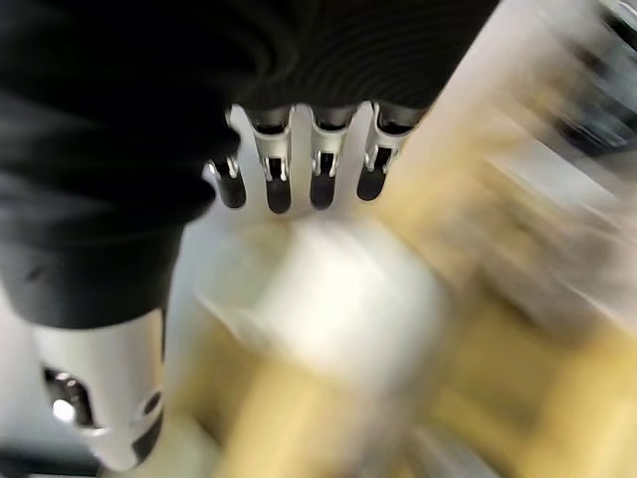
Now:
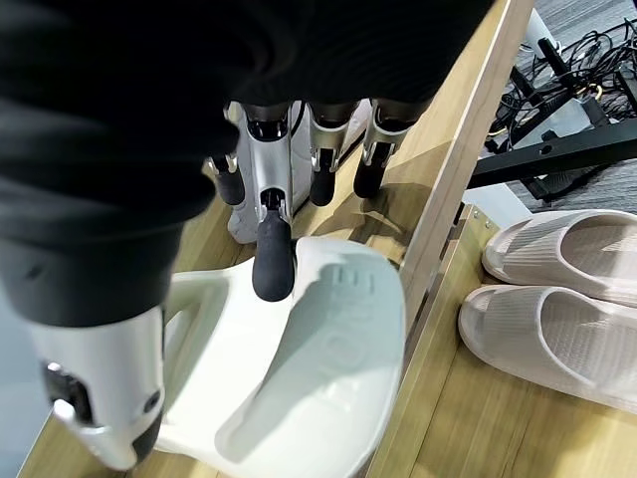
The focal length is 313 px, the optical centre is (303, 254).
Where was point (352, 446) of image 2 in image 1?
out of view
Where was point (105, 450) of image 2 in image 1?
on the gripper
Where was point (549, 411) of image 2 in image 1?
out of view
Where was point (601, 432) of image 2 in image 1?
out of view
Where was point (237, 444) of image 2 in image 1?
out of view
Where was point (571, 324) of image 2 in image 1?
out of view
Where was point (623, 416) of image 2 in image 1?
out of view
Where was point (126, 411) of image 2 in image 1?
on the gripper
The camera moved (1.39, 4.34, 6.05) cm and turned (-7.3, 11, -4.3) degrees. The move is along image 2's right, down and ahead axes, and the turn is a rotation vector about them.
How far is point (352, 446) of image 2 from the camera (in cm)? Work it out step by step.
In image 1: out of view, so can't triangulate
Depth ≈ 8.8 cm
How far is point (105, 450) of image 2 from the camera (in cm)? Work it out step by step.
In image 1: it moves with the camera, so can't triangulate
Depth ≈ 7.2 cm
